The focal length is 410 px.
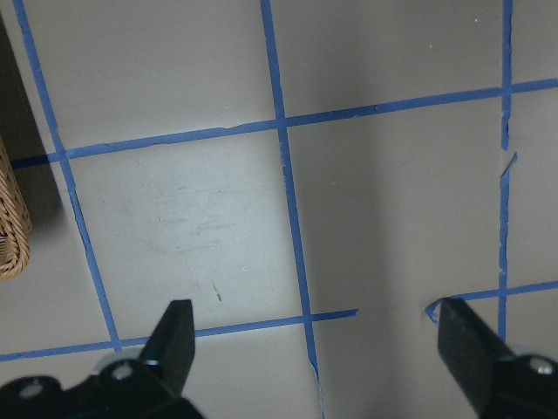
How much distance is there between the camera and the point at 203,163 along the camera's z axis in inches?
17.23

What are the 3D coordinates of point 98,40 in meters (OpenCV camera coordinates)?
(-0.184, -0.164, 0.399)

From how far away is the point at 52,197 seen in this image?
445mm

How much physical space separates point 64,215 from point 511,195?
0.50 meters

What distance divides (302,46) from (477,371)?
0.36 metres

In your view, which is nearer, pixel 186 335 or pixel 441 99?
pixel 186 335

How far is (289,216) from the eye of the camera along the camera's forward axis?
0.46 meters

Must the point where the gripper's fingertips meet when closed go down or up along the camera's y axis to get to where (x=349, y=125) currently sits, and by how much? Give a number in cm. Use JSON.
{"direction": "up", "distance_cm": 12.5}

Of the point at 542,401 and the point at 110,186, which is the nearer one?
the point at 542,401

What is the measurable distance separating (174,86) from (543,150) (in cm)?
39.7

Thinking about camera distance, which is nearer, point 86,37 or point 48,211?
point 86,37

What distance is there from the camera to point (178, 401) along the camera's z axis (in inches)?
3.18

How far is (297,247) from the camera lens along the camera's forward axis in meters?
0.47

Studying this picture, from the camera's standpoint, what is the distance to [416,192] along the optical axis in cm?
45.2

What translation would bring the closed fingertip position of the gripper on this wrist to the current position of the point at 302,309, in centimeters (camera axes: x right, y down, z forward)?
(0.8, 8.4, 33.4)

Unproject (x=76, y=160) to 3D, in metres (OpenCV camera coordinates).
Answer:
(-0.223, -0.051, 0.433)

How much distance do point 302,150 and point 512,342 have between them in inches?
14.27

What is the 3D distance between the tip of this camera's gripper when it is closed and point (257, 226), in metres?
0.30

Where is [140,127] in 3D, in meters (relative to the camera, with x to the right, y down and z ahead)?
(-0.151, -0.084, 0.425)

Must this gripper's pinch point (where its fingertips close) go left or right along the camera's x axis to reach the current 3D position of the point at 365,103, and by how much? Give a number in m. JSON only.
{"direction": "right", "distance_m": 0.071}

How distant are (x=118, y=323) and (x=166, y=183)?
0.19 m

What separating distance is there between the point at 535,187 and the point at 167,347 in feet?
1.52

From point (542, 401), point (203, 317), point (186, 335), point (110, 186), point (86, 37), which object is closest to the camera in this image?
point (542, 401)

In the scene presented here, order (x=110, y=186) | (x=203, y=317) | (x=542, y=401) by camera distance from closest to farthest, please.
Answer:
(x=542, y=401)
(x=110, y=186)
(x=203, y=317)

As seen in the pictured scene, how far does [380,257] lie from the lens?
475 millimetres

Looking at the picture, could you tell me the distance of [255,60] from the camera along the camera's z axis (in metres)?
0.41

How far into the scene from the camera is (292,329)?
50.1cm
